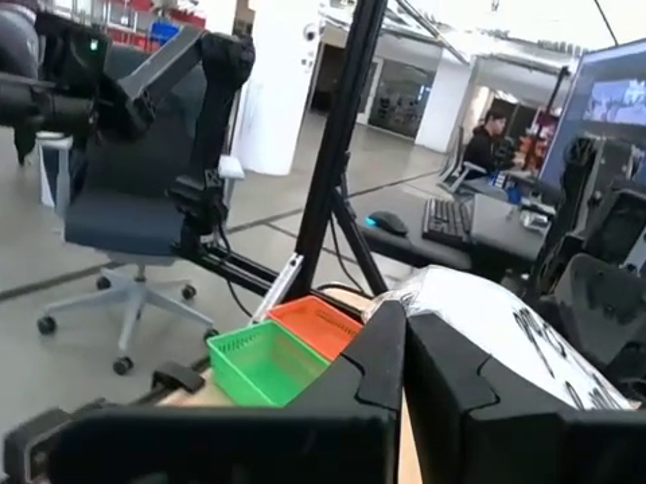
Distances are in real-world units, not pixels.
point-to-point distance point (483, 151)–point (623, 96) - 412.0 cm
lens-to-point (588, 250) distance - 26.0 cm
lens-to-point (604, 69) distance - 110.3 cm
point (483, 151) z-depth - 488.4 cm
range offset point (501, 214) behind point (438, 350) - 121.2 cm
